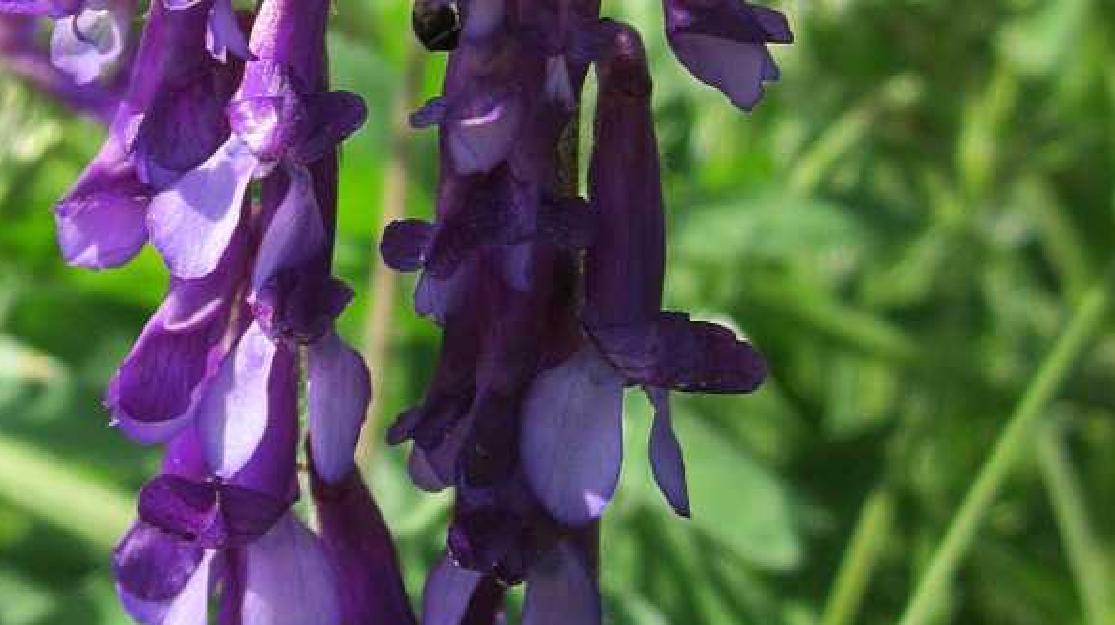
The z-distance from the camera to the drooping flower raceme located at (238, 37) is 109 millimetres.
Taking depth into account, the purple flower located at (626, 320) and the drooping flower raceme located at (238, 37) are 17 millimetres apart.
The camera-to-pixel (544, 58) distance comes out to 105 millimetres.
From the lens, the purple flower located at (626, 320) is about 109 millimetres away.
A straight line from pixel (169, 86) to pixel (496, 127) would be 13 millimetres long.
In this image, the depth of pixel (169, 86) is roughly 111 millimetres.
